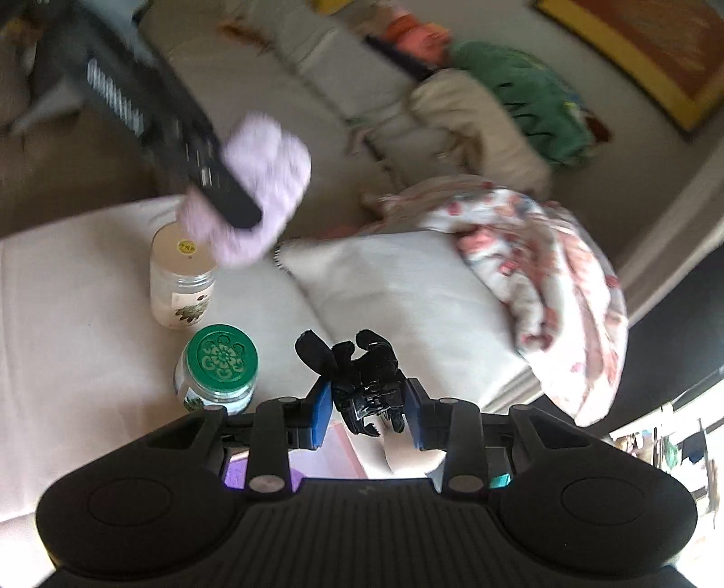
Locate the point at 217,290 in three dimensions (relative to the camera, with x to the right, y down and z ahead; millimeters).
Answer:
(-193, -19, 410)

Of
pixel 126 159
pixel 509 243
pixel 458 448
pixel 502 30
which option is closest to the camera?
pixel 458 448

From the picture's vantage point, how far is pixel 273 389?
1.245 ft

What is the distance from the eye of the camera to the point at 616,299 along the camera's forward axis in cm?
54.2

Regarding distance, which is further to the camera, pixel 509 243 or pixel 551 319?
pixel 509 243

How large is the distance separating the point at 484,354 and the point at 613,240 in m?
0.756

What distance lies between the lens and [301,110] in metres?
0.962

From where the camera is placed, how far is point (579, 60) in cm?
71.3

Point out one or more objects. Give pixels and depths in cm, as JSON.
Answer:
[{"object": "floral blanket", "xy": [543, 281], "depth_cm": 43.1}, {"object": "white cushion", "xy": [398, 299], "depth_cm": 37.9}, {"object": "white sofa seat", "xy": [77, 317], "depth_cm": 28.3}, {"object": "cream-lidded jar", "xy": [181, 281], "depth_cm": 28.8}, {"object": "green-lidded jar", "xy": [220, 369], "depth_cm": 27.9}]

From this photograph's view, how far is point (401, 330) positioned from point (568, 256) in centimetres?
32.2

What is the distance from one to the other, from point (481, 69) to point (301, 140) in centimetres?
55.8

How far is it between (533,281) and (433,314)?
0.575 ft

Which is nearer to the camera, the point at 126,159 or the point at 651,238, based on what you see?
the point at 651,238

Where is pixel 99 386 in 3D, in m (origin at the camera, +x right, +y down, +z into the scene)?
(-0.280, 0.086, 0.266)

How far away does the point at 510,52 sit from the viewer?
0.731m

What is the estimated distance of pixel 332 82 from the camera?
1.112 metres

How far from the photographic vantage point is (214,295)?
0.403 meters

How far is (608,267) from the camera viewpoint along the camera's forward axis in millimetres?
570
